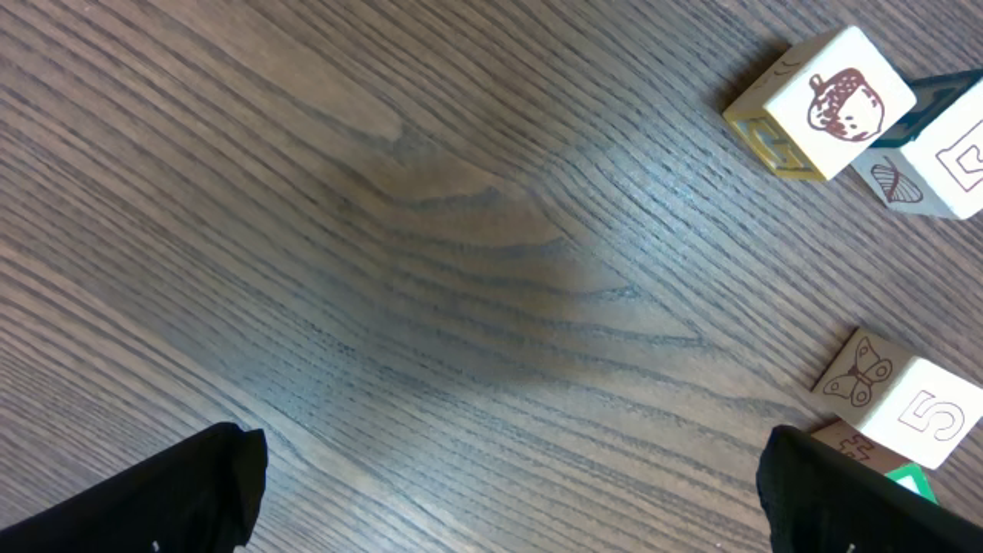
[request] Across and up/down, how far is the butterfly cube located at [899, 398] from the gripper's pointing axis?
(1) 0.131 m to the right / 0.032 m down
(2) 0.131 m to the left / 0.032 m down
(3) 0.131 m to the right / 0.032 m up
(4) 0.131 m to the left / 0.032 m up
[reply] 1
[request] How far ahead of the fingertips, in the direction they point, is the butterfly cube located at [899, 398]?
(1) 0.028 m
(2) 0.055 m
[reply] 2
